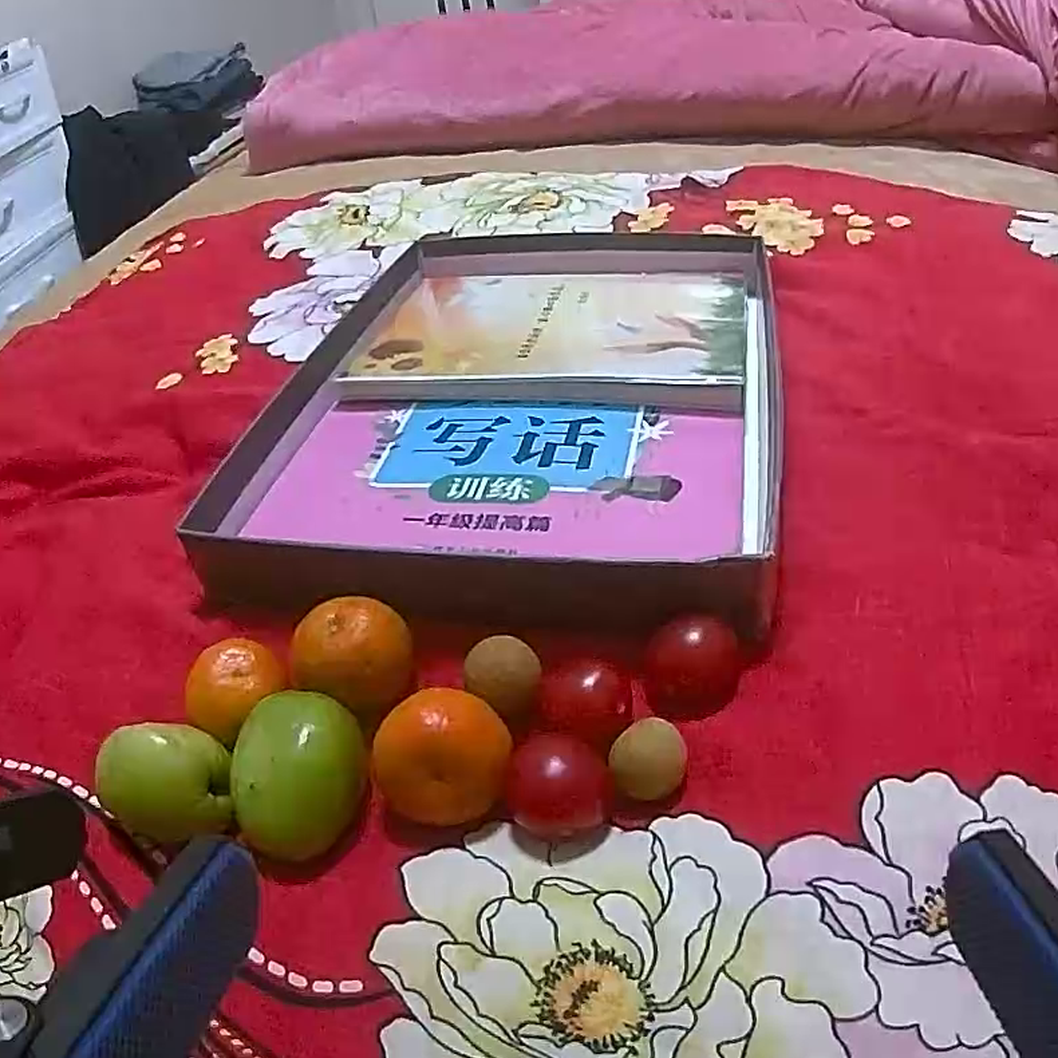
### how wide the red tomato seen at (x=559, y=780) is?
2.9 cm

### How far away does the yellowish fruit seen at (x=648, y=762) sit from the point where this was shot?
23.6 cm

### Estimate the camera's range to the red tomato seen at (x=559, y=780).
23.0 cm

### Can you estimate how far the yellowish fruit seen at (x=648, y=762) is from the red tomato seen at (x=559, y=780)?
2.7 cm

